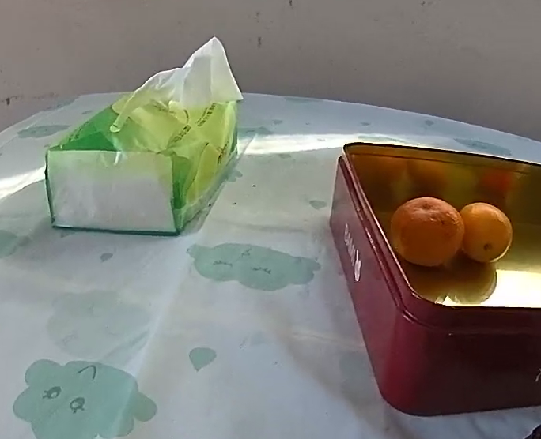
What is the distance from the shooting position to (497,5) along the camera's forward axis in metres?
0.61

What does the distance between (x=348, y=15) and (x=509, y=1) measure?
233 millimetres

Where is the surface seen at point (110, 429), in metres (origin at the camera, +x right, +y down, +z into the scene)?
(-0.063, 0.072, 0.163)

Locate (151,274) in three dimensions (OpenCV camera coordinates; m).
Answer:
(-0.064, 0.026, 0.254)

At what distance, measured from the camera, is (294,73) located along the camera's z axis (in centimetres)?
73.4

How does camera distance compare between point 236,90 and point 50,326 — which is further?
point 236,90

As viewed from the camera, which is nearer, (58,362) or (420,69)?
(58,362)

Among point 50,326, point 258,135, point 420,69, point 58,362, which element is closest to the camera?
point 58,362

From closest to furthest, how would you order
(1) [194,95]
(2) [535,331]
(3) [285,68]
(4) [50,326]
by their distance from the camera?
(2) [535,331], (4) [50,326], (1) [194,95], (3) [285,68]

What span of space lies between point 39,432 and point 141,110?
204mm

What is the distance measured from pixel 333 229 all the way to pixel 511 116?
0.52m

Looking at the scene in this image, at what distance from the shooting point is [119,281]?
9.77 inches

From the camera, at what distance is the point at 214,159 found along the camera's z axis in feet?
1.06

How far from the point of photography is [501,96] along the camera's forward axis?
2.174 feet

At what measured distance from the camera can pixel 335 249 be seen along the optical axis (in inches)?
11.04

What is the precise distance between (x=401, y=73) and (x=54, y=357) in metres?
0.63

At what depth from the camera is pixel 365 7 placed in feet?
2.19

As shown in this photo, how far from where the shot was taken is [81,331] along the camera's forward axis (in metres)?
0.21

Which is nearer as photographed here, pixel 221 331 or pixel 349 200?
pixel 221 331

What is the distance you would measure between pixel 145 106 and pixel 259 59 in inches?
18.34

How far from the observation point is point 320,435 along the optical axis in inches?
6.35

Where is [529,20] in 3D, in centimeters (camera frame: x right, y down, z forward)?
(34.6, -31.6, 60.6)

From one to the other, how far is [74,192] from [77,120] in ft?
0.94
